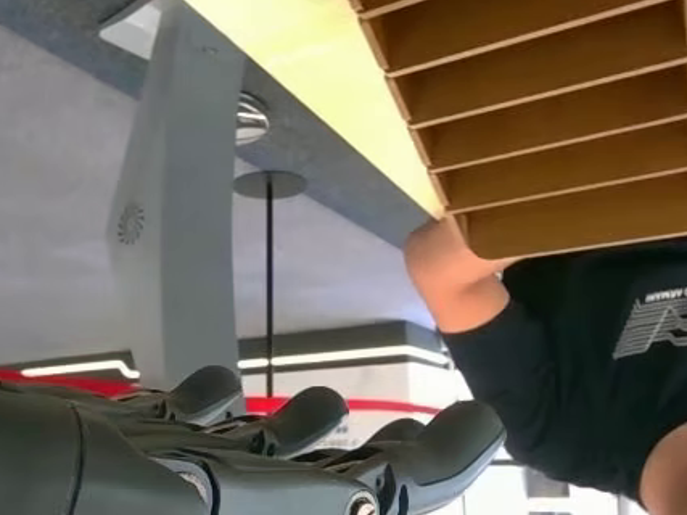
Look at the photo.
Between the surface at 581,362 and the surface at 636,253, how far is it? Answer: Around 15.4 centimetres.
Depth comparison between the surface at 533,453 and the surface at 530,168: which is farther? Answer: The surface at 533,453 lies farther out.
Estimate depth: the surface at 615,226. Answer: It's roughly 30.7 centimetres from the lens.
